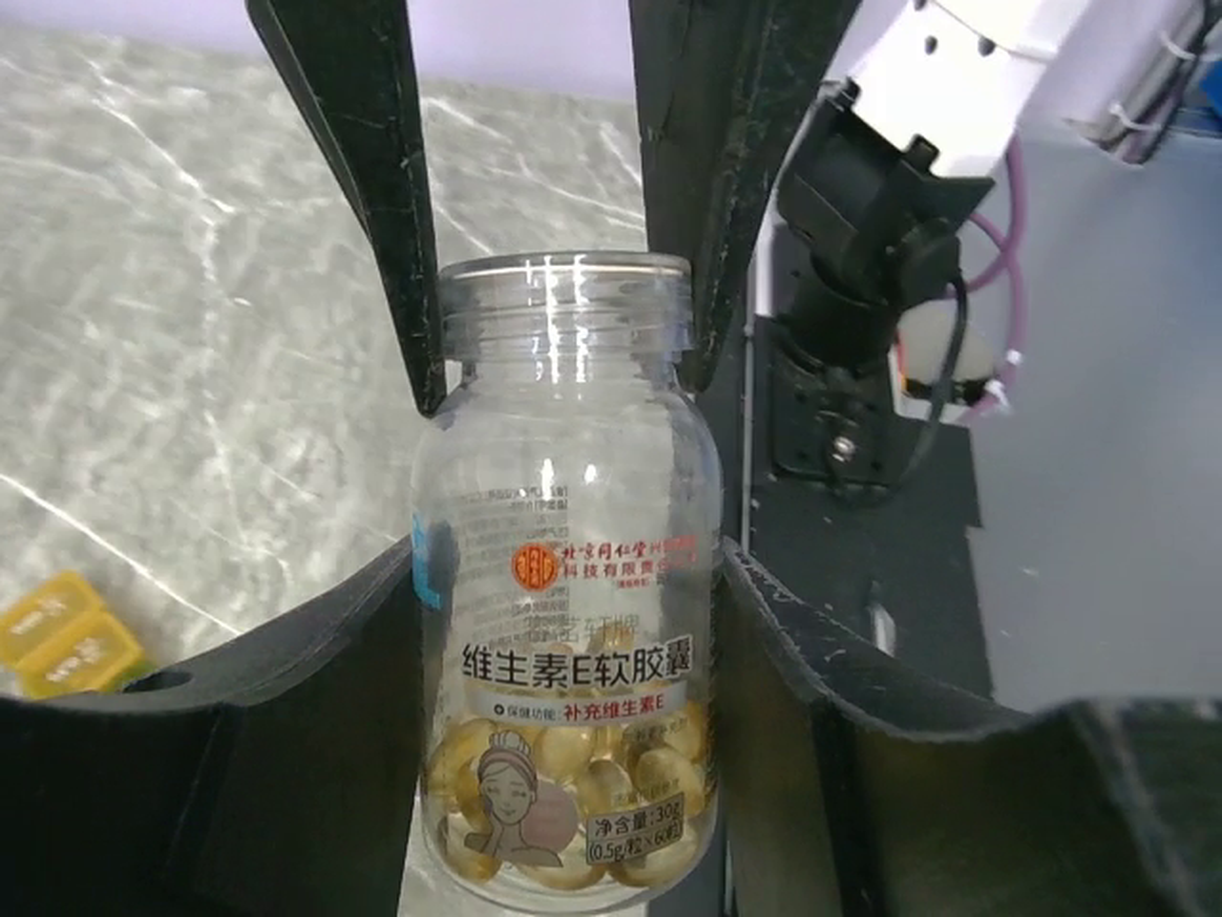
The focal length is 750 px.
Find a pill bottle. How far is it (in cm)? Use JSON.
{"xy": [566, 476], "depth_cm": 10.1}
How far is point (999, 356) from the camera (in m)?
0.46
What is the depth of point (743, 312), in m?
0.48
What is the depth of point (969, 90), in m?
0.29
